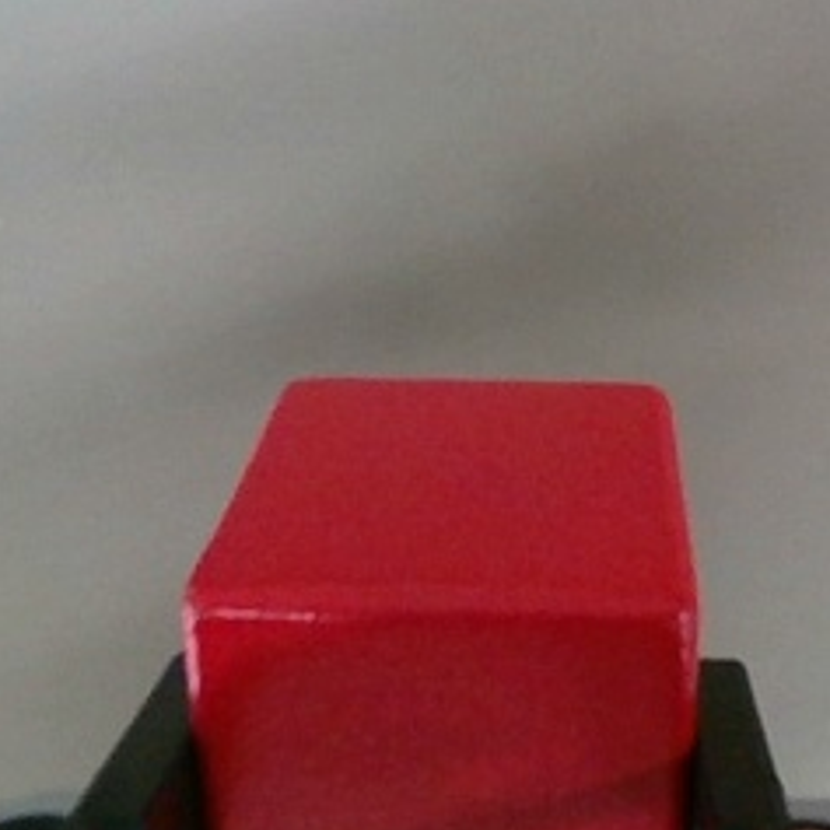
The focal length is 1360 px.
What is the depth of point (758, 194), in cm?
39.7
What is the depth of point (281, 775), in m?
0.134
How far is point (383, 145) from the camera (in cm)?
38.2
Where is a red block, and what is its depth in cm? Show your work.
Location: (439, 593)
Opposite edges: (190, 684), (695, 684)
Size in pixels = 695 − 190 = 505 px
True size ≈ 4.9 cm
Distance = focal length × true size ÷ size in pixels = 1360 × 4.9 ÷ 505 = 13.2 cm
